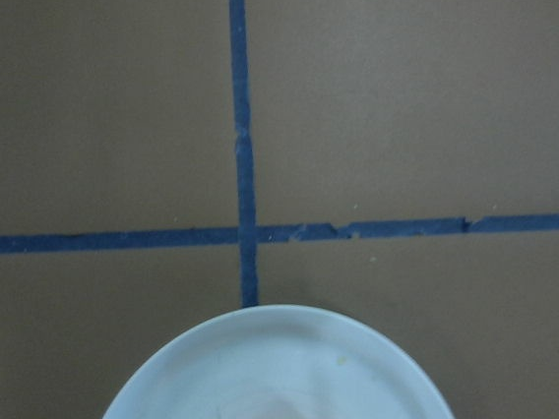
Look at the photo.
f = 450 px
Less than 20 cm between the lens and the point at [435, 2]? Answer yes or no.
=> No.
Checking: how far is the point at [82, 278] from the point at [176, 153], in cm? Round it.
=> The distance is about 8 cm.
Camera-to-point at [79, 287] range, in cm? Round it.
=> 24 cm from the camera.
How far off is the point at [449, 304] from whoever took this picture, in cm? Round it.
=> About 25 cm from the camera.
